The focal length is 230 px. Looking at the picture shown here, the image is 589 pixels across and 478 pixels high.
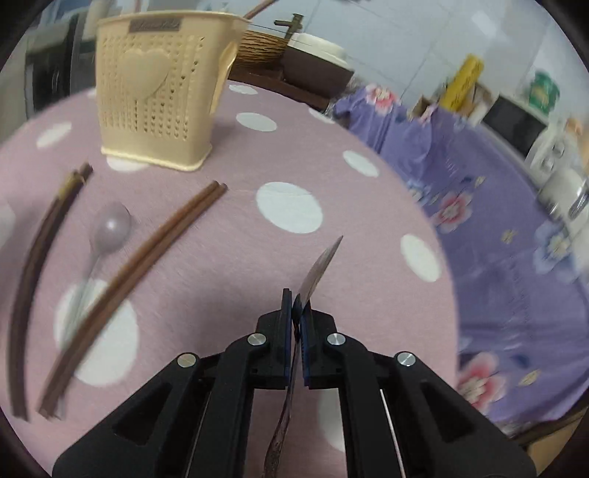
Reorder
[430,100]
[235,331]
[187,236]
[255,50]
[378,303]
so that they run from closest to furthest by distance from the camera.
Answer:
[235,331], [187,236], [378,303], [255,50], [430,100]

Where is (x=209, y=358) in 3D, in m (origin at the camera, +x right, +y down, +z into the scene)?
(-0.032, 0.045, 0.072)

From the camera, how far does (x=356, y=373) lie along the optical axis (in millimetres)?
60

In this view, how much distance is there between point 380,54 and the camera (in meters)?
0.784

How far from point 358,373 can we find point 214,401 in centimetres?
4.4

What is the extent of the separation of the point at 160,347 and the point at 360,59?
1.257 m

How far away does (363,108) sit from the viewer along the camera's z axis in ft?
2.004

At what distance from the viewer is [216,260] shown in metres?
0.160

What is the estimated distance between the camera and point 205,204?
0.183 meters

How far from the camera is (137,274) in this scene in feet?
0.409

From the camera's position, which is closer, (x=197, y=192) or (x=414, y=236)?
(x=197, y=192)

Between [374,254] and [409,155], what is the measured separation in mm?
686

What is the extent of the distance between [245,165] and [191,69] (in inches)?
5.13

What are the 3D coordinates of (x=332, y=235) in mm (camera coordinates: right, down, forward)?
(39, -3, 223)

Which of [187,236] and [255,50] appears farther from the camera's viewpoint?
[255,50]

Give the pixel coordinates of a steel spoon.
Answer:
(320, 264)

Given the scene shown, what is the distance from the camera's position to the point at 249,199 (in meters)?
0.213

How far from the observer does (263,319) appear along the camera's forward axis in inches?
3.72
